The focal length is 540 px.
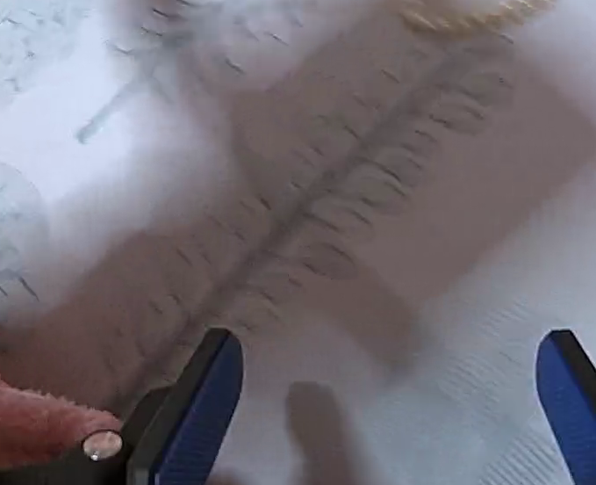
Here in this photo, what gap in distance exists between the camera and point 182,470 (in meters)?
0.086

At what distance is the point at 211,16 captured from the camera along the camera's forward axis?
0.195m

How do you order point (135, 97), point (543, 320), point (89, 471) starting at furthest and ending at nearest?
point (135, 97) → point (543, 320) → point (89, 471)

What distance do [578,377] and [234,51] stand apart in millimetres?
156

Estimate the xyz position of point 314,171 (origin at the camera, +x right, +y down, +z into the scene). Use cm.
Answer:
(0.5, -2.2, 16.7)

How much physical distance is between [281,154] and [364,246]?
0.135 feet

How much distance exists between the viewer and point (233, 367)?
120 millimetres

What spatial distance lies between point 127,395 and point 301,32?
0.450 feet

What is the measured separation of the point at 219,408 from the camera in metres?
0.108

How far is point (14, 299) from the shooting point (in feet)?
0.587

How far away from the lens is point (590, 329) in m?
0.135

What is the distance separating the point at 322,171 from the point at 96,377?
99 millimetres

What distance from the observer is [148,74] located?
193mm

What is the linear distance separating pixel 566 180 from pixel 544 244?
2.2 cm

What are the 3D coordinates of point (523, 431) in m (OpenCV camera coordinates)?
(0.060, 0.054, 0.132)

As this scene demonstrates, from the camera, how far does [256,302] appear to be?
6.27 inches

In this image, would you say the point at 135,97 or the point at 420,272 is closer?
the point at 420,272

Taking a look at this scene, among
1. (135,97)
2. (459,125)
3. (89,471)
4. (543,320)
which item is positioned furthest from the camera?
(135,97)

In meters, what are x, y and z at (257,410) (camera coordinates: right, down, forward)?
(-0.013, 0.049, 0.151)

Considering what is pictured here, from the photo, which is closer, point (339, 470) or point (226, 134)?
point (339, 470)

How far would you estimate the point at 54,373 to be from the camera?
167mm

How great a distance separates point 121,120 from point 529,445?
174mm

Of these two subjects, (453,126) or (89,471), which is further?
(453,126)
